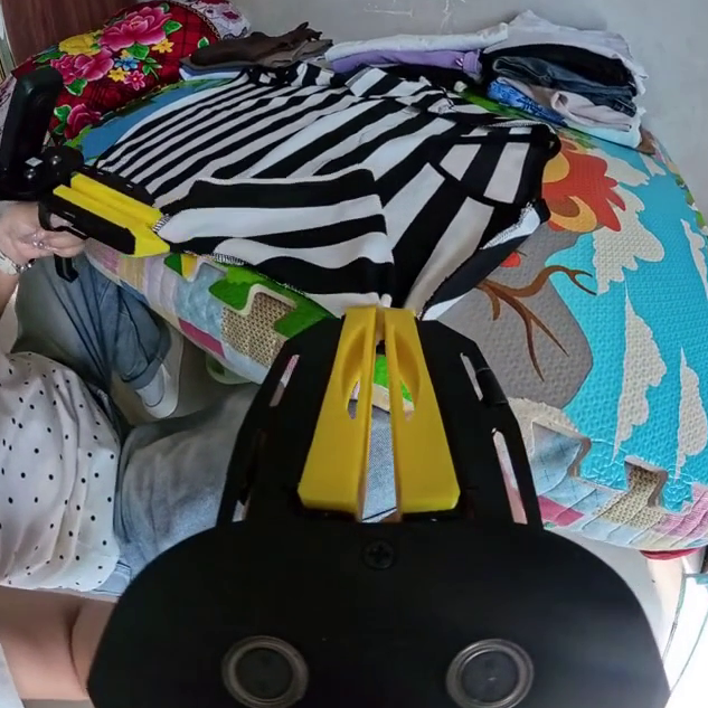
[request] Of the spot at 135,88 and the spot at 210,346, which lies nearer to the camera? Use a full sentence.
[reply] The spot at 135,88 and the spot at 210,346 differ in depth, and the closer of them is the spot at 210,346.
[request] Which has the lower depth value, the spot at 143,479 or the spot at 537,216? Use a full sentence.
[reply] From the camera's viewpoint, the closer of the spot at 143,479 and the spot at 537,216 is the spot at 537,216.
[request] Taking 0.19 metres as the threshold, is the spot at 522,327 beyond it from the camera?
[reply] yes
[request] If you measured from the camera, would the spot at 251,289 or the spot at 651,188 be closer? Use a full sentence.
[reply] Comparing the spot at 251,289 with the spot at 651,188, the nearer to the camera is the spot at 251,289.
